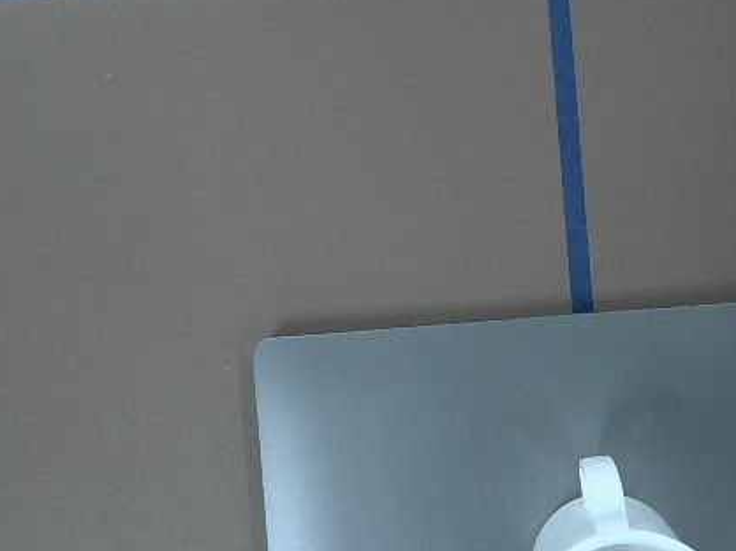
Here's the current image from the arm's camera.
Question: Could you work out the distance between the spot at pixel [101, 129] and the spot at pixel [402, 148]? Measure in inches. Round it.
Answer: approx 6 in

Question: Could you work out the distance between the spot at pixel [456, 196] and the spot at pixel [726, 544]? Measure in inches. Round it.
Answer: approx 8 in

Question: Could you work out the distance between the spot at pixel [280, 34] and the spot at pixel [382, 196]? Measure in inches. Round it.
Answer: approx 4 in

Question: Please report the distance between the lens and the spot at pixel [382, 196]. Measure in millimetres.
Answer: I'd say 388 mm.

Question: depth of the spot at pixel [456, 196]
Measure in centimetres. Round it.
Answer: Estimated at 38 cm.

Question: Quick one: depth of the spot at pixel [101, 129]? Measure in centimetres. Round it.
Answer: Approximately 41 cm.

